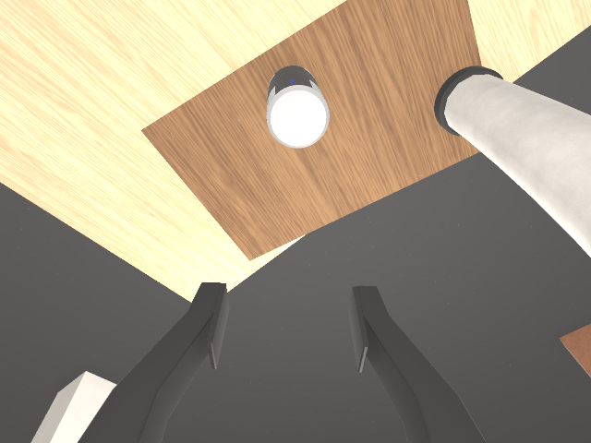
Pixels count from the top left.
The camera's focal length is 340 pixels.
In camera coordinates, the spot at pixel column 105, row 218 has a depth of 54.9 centimetres.
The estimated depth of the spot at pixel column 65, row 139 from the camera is 47.6 centimetres.
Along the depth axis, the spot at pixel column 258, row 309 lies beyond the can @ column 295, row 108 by 134.1 centimetres.
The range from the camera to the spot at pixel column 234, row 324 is 173.8 centimetres.
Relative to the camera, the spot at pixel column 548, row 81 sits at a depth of 115.2 centimetres.
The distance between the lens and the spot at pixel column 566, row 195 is 24.5 centimetres.
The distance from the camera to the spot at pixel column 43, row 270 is 148.2 centimetres.
